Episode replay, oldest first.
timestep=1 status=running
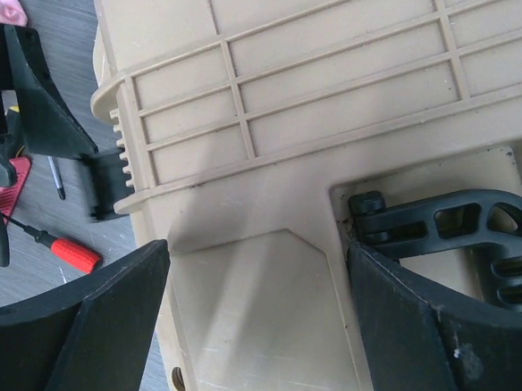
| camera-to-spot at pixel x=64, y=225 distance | 41.4 cm. |
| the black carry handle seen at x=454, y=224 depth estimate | 13.4 cm. |
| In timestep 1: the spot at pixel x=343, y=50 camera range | 14.2 cm. |
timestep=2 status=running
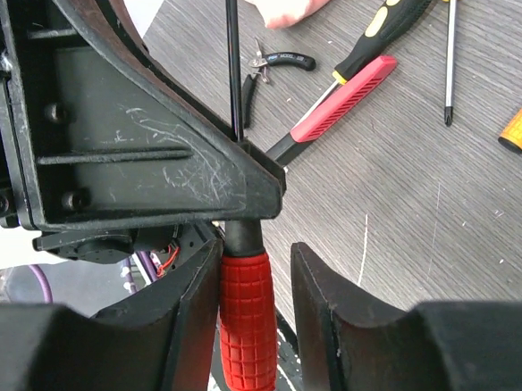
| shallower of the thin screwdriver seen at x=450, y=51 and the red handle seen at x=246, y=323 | The red handle. |
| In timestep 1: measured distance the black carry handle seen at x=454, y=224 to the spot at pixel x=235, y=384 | 11.4 cm. |
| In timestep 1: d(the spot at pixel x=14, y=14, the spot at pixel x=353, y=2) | 44.3 cm. |
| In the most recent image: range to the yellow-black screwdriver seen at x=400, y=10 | 27.5 cm. |
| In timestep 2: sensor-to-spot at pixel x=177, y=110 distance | 11.3 cm. |
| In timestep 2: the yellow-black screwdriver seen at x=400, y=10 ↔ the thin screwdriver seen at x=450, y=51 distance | 4.9 cm. |
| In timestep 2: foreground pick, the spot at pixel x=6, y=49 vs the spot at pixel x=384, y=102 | The spot at pixel x=6, y=49. |
